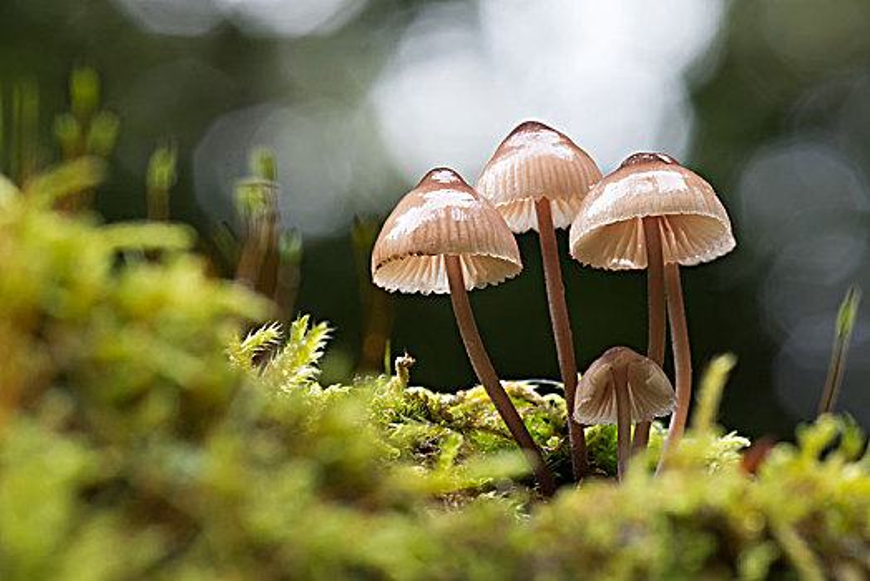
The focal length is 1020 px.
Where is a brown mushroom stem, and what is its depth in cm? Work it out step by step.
Pixel: (562, 334)
Endpoints: (542, 198), (581, 477)
Size in the image = sqrt((581 - 542)^2 + (477 - 198)^2) = 282 px
Physical size: about 4.3 cm
Depth = focal length * physical size / size in the image = 1020 * 4.3 / 282 = 15.6 cm
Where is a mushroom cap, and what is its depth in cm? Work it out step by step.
Pixel: (643, 200)
Endpoints: (571, 224), (724, 209)
Size in the image = sqrt((724 - 571)^2 + (224 - 209)^2) = 154 px
Physical size: about 2.1 cm
Depth = focal length * physical size / size in the image = 1020 * 2.1 / 154 = 13.9 cm
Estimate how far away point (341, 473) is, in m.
0.09
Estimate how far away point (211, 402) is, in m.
0.09
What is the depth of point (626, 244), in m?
0.17
